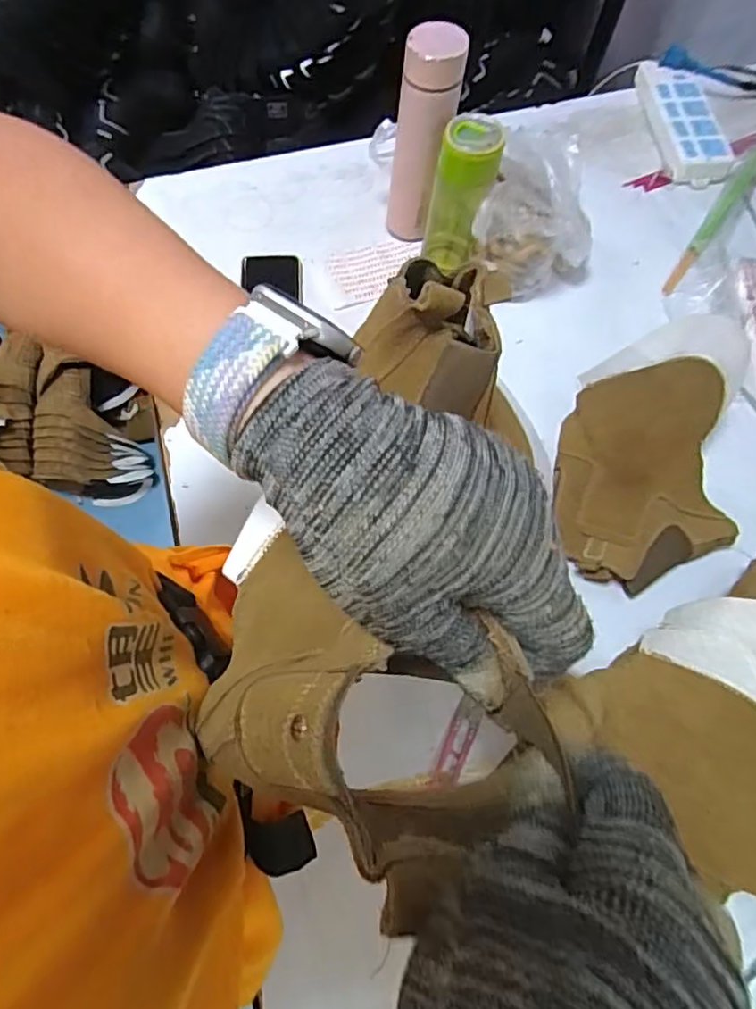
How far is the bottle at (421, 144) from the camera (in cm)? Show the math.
Opposite edges: (440, 22), (410, 242)
True span ≈ 26.4 cm
Span in the image = √((440 − 410)² + (242 − 22)²) = 222 px
Focal length ≈ 600 px
Distance from the camera = focal length × true span ÷ span in the image = 600 × 26.4 ÷ 222 = 71.4 cm
